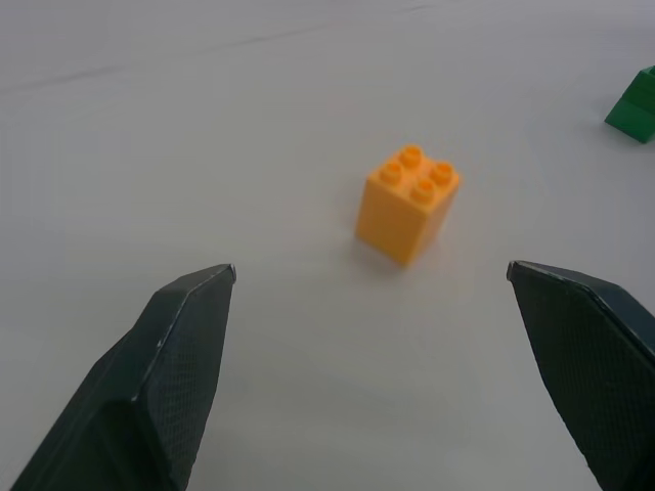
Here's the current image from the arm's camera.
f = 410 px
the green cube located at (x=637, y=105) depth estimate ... 25.9 cm
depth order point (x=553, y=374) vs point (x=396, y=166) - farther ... point (x=396, y=166)
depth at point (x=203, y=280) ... 8.1 cm
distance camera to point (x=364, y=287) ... 17.4 cm
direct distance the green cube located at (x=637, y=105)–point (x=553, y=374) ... 26.3 cm
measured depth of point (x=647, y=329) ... 6.2 cm
